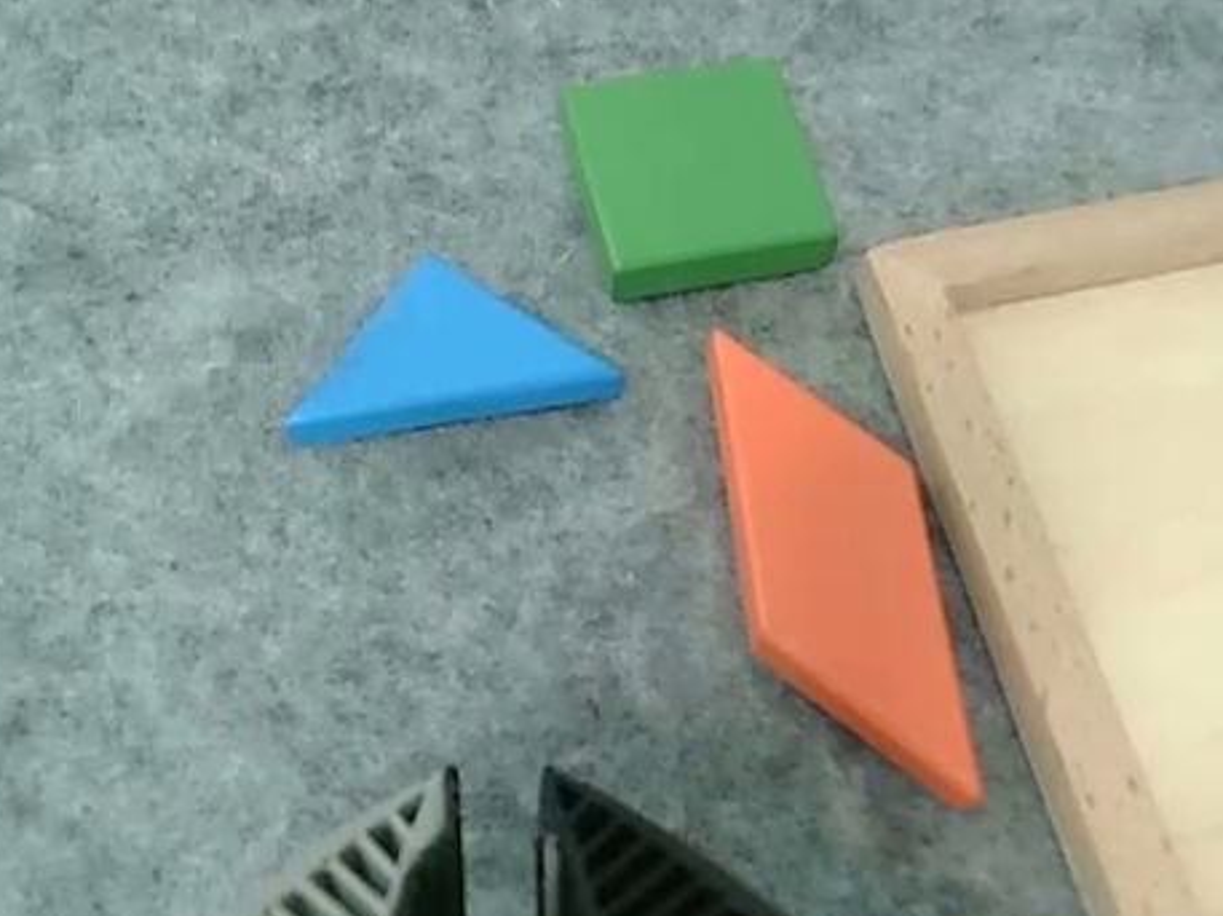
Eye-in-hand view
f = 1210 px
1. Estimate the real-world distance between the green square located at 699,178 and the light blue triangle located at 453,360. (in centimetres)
4.5 centimetres
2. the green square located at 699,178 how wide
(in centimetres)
3.4 centimetres
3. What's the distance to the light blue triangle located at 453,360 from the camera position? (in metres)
0.166 metres
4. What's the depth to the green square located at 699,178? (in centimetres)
17.5 centimetres
